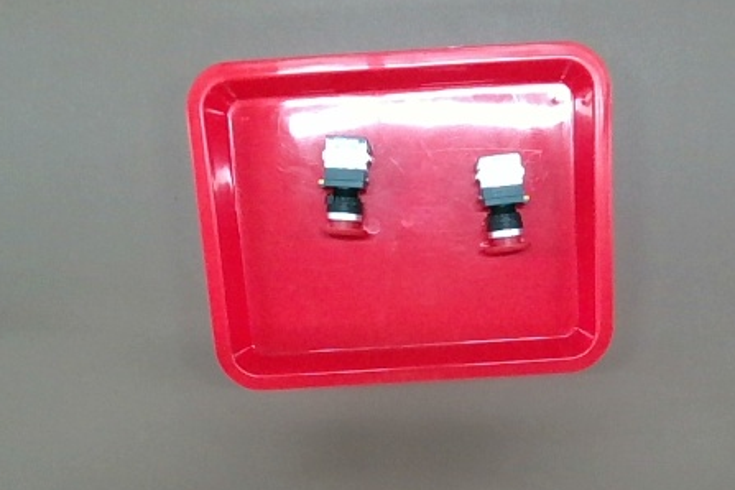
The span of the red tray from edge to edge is 33.0 cm.
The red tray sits 55.0 cm from the camera.
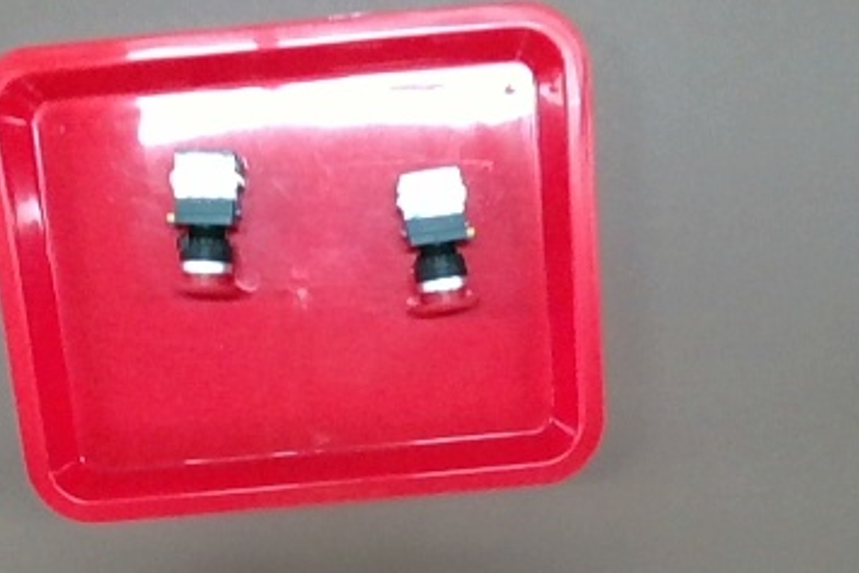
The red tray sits 55.5 cm from the camera.
